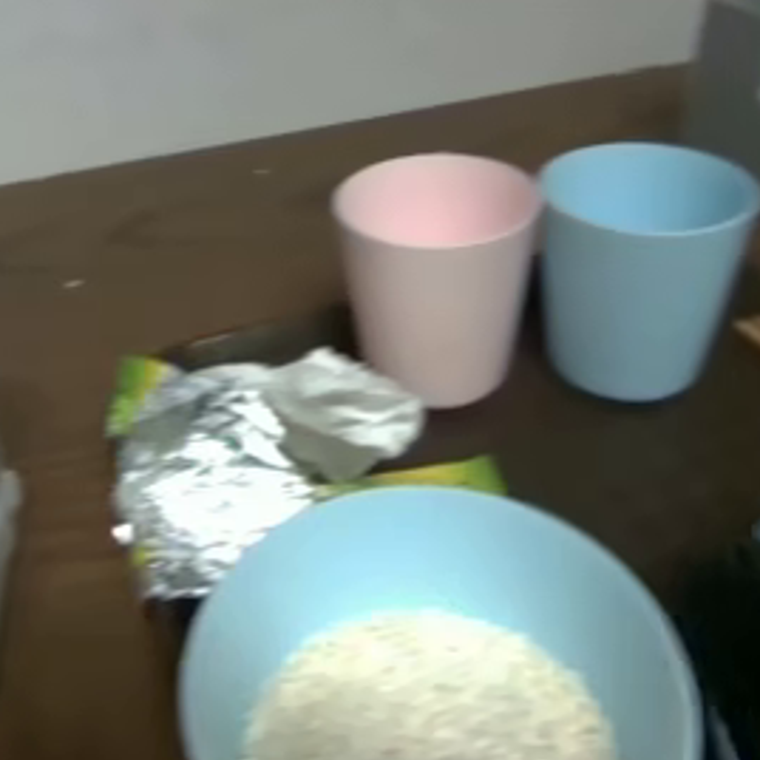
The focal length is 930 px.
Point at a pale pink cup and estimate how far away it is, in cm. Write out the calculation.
Location: (438, 211)
Opposite edges: (345, 261), (523, 294)
Size in the image = √((523 − 345)² + (294 − 261)²) = 181 px
True size ≈ 6.7 cm
Distance from the camera = focal length × true size / size in the image = 930 × 6.7 / 181 = 34.4 cm
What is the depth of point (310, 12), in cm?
60.5
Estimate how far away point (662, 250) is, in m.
0.32
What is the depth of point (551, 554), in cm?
25.1
